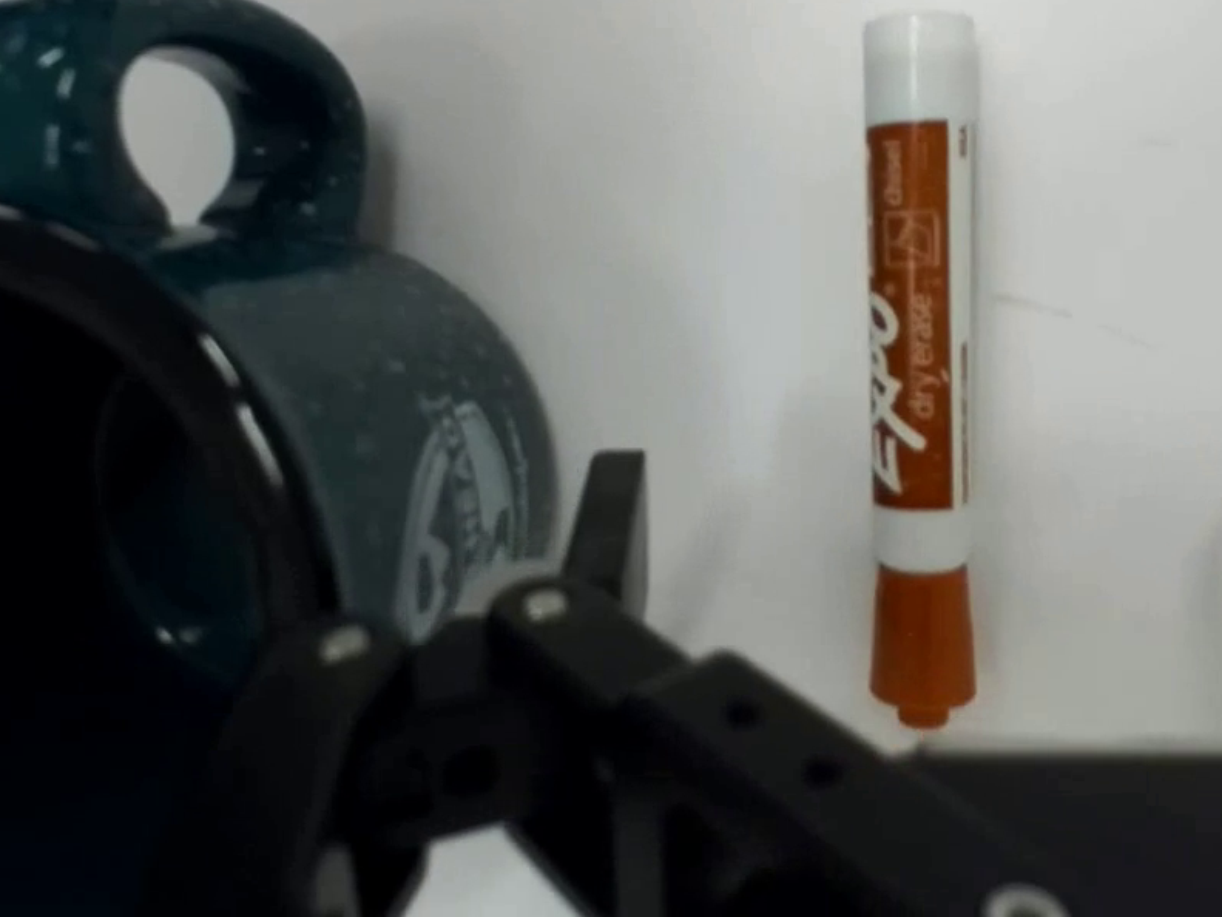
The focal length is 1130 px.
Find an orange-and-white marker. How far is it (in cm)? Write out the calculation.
Position in the image: (921, 70)
Edge pixels: (870, 370), (969, 370)
Apparent span = 969 - 870 = 99 px
Real span ≈ 1.6 cm
Depth = focal length · real span / apparent span = 1130 · 1.6 / 99 = 18.3 cm
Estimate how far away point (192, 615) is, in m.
0.195
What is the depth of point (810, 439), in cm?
20.5
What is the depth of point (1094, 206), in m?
0.193
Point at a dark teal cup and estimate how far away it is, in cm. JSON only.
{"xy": [133, 440], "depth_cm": 18.6}
